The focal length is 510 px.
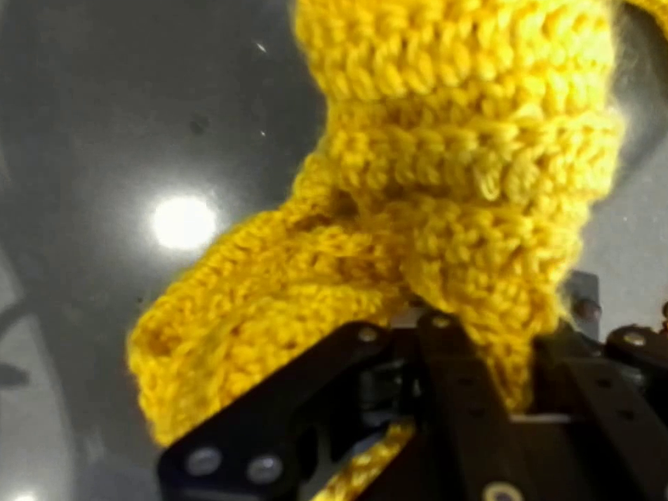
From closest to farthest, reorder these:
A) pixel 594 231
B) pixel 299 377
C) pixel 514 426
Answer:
pixel 514 426 → pixel 299 377 → pixel 594 231

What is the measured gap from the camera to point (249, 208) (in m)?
0.18

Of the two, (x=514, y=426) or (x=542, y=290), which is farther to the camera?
(x=542, y=290)

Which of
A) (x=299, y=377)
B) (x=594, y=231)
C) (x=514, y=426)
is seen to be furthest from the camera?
(x=594, y=231)

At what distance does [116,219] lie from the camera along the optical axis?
0.612 ft

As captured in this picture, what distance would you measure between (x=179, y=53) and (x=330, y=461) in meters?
0.14

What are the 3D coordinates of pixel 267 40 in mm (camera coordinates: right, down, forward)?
(-22, -72, 179)

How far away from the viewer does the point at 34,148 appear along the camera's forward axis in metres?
0.19

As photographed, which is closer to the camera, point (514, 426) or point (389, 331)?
point (514, 426)

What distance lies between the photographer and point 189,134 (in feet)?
0.60

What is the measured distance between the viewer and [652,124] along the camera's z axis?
17.3cm

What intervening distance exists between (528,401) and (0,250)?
0.18 meters

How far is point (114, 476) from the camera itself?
19.5 cm

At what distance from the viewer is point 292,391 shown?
10.0cm

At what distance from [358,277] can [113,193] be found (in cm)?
9.8

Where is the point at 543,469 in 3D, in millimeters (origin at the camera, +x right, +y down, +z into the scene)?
(30, 31, 70)

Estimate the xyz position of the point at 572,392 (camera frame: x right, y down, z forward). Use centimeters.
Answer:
(4.5, 2.7, 9.4)

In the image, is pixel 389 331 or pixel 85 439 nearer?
pixel 389 331

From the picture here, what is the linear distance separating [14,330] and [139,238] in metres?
0.06

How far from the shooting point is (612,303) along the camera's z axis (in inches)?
7.07

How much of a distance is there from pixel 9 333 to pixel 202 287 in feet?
0.30

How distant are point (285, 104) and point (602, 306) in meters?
0.13

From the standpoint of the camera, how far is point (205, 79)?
0.18 metres
